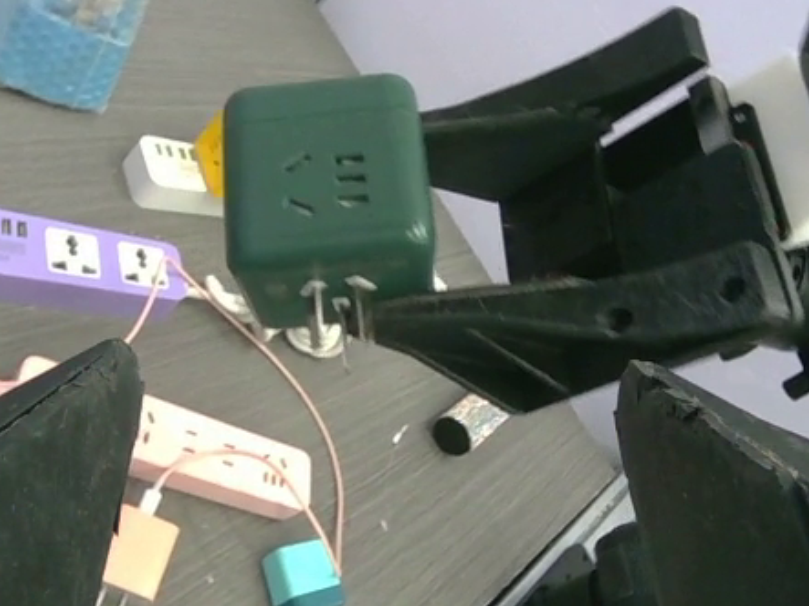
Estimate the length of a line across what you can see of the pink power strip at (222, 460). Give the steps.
Real size ≈ 4.8 cm
Endpoints: (210, 498), (234, 426)
Size in pixels = √((234 - 210)² + (498 - 426)²) = 76 px
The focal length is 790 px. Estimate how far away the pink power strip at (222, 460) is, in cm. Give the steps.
Distance from the camera = focal length · real size / size in pixels = 790 · 4.8 / 76 = 49.9 cm
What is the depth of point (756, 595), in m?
0.092
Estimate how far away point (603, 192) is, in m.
0.274
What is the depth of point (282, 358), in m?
0.628
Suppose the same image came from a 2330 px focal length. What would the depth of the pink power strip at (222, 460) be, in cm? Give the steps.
Distance from the camera = focal length · real size / size in pixels = 2330 · 4.8 / 76 = 147.2 cm
